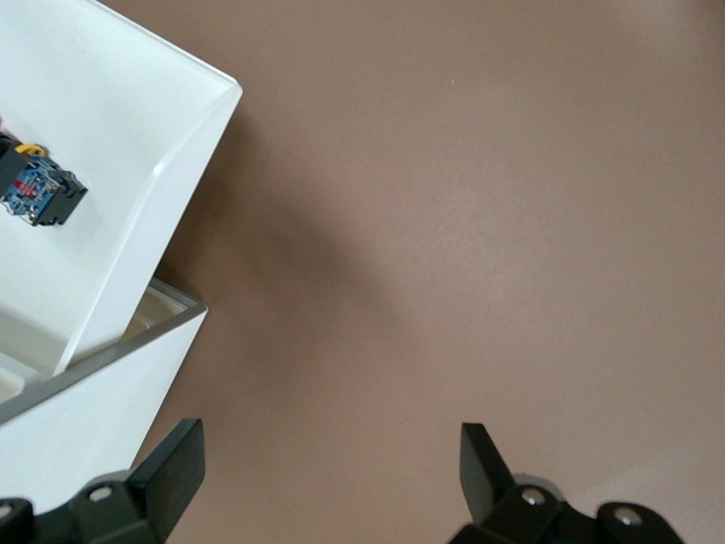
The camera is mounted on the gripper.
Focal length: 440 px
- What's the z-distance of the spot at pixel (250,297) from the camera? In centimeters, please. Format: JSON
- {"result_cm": 45.8}
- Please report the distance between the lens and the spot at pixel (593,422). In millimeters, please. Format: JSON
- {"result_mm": 453}
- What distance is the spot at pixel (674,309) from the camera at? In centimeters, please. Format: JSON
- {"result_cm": 43.2}
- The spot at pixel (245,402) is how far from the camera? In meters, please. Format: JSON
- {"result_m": 0.475}
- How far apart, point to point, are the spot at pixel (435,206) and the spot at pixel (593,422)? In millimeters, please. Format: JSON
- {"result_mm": 278}
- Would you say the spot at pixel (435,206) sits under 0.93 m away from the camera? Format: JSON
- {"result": true}
